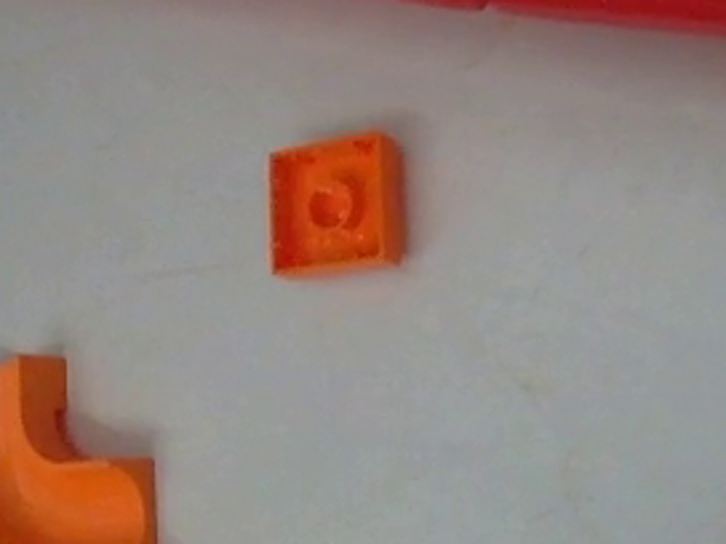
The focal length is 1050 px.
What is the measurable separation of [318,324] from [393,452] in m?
0.039

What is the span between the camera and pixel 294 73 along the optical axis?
0.282 m

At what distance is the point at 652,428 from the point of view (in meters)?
0.224

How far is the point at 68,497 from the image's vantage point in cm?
28.1

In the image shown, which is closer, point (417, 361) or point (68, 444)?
point (417, 361)

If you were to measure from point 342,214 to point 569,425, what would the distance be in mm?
73

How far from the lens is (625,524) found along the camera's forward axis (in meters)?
0.223

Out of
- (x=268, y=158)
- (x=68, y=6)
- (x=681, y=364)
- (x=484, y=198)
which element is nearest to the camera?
(x=681, y=364)

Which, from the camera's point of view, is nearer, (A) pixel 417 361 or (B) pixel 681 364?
(B) pixel 681 364

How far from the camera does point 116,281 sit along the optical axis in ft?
0.991

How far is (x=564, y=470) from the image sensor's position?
0.231 metres

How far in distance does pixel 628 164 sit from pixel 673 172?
0.010 meters

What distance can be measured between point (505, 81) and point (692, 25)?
5.7 centimetres

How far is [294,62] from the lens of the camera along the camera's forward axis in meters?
0.283

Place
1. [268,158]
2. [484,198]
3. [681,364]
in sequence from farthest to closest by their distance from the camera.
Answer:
[268,158] > [484,198] > [681,364]

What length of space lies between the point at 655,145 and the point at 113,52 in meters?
0.165

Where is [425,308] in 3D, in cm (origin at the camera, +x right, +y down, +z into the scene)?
(1.5, 0.9, 25.4)

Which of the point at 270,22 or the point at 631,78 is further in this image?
the point at 270,22

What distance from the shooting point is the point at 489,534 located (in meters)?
0.237

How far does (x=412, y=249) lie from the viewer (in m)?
0.258

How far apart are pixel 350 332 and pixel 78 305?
0.093 metres

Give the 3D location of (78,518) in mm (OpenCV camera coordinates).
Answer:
(-78, 68, 281)

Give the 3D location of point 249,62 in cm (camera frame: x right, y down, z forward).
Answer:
(-3.1, -5.7, 29.0)
